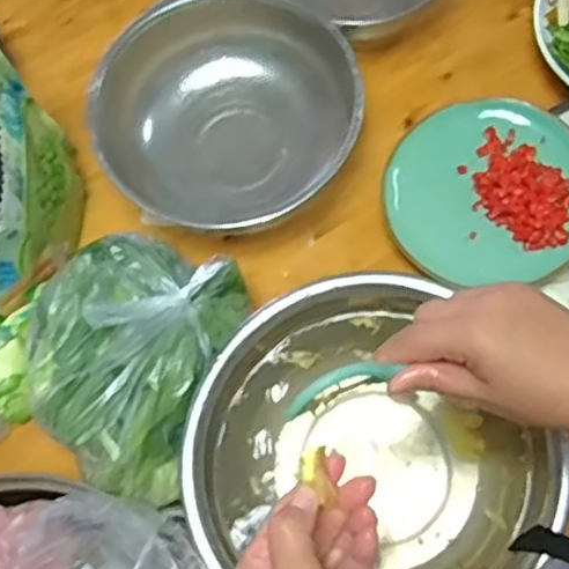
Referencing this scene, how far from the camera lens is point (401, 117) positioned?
797 millimetres

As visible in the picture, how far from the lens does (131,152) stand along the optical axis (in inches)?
29.47

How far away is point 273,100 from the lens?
80.1 centimetres

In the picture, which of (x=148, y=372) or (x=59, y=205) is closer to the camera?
(x=148, y=372)

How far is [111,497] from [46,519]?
0.06 meters

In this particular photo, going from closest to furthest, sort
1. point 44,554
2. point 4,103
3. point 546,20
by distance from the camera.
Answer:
point 44,554 < point 4,103 < point 546,20

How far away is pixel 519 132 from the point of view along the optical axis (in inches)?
29.00

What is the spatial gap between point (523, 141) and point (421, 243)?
145mm

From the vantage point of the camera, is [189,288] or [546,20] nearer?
[189,288]

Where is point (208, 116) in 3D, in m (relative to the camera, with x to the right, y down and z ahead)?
(-0.075, -0.170, 0.806)

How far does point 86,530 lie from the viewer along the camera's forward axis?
2.018ft

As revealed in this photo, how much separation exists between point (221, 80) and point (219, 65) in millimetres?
16

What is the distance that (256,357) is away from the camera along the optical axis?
0.67 meters

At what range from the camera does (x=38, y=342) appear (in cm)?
66.4

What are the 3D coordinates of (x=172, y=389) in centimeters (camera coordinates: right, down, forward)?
(-8.6, 8.2, 61.8)

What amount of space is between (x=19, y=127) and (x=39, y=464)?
299 mm

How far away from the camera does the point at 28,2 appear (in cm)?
88.5

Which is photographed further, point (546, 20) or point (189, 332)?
point (546, 20)

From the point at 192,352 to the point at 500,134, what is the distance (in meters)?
0.36

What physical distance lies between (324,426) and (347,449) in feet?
0.09

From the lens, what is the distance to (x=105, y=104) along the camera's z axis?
735 millimetres

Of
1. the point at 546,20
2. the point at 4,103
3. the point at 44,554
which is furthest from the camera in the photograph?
the point at 546,20

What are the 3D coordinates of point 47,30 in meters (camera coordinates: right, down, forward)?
(-0.253, -0.273, 0.875)
